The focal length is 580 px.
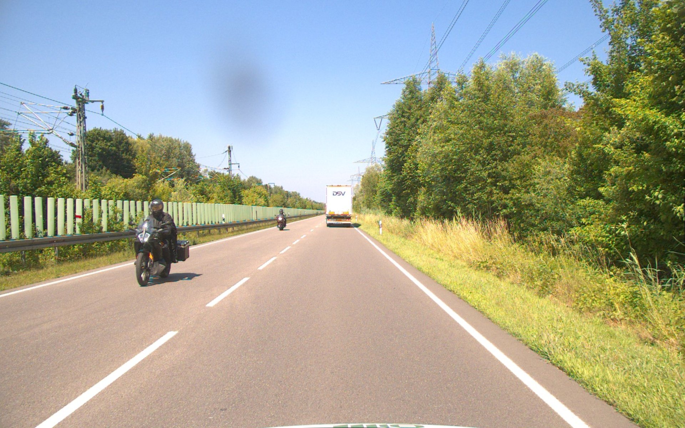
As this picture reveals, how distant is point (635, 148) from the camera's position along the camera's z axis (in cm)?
1285

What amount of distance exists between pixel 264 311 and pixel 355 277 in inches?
196

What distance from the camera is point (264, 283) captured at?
12383mm

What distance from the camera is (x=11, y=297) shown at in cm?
1027

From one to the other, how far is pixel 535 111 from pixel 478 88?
2.85 m

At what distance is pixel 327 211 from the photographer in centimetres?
5525

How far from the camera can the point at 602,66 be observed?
15.4 metres

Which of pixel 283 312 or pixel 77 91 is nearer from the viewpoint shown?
pixel 283 312

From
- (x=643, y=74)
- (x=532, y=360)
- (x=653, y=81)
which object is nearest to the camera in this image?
(x=532, y=360)

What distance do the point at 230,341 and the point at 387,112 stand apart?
4071cm

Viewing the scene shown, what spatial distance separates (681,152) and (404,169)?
32.3 m

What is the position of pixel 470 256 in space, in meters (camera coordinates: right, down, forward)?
(3.74, 1.33, 17.62)

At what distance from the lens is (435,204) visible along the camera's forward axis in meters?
35.5

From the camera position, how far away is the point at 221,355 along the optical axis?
6.14 meters

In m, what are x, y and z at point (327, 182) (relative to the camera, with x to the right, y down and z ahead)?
(-2.00, -2.57, 55.53)

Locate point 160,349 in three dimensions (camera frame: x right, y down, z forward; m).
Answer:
(-2.08, 1.47, 6.39)

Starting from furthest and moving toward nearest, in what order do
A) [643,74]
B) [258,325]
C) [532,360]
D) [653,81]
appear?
[643,74]
[653,81]
[258,325]
[532,360]

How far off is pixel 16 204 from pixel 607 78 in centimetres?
1961

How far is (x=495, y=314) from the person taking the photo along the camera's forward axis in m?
8.49

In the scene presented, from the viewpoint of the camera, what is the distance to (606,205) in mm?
14120

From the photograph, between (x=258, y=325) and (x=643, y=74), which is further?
(x=643, y=74)

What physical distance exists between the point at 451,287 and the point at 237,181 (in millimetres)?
49721

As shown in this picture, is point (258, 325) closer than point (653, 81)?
Yes
